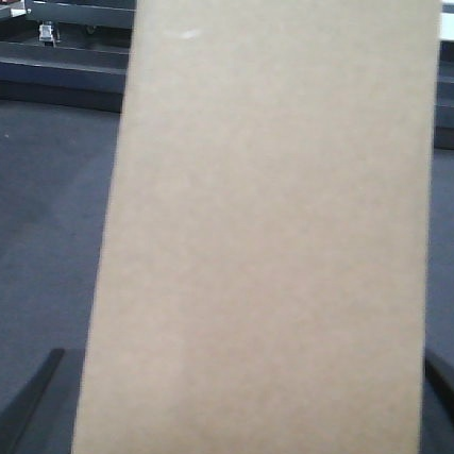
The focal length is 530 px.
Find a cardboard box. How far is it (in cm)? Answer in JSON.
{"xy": [263, 233], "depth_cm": 7.8}
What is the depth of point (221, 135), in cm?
8.0
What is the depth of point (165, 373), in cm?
7.6
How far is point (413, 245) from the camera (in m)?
0.079
